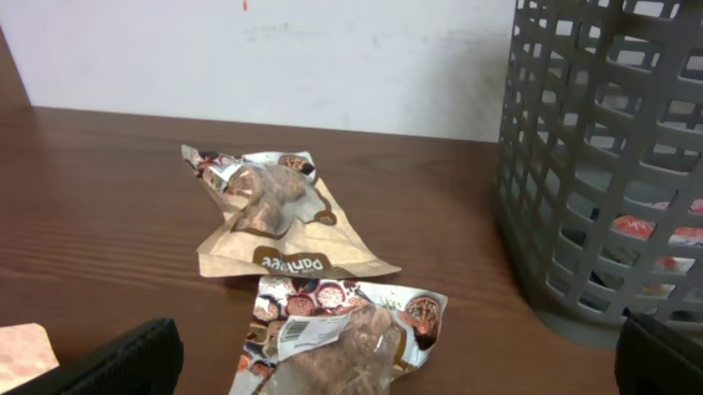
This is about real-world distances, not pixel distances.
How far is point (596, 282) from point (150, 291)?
0.332 m

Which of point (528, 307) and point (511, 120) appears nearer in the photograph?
point (528, 307)

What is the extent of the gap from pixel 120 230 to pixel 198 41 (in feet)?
1.022

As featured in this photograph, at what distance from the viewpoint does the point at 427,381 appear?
0.873 feet

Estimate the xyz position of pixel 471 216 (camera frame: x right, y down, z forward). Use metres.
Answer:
(0.132, 0.020, 0.437)

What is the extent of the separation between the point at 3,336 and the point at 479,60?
1.820 ft

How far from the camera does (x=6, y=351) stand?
205mm

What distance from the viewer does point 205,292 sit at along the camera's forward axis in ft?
1.078

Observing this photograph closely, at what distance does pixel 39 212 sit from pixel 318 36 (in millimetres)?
384

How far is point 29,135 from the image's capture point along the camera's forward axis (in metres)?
0.565

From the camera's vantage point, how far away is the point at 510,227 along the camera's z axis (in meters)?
0.370

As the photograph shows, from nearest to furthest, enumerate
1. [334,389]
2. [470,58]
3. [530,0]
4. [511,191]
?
[334,389] < [530,0] < [511,191] < [470,58]

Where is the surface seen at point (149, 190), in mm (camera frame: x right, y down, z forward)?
(-224, -8, 457)

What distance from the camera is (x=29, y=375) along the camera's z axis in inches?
8.07

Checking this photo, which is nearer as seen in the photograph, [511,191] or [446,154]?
[511,191]

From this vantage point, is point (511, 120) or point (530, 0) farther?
point (511, 120)

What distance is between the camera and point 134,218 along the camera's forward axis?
0.411 meters

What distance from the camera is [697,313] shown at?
0.253m

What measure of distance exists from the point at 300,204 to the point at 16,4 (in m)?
0.517

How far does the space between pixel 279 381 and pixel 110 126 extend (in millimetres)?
514

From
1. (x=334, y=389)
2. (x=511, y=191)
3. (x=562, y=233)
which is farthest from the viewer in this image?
(x=511, y=191)

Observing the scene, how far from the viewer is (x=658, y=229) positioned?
0.700 ft

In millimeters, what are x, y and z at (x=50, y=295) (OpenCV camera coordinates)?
(-235, 77, 322)
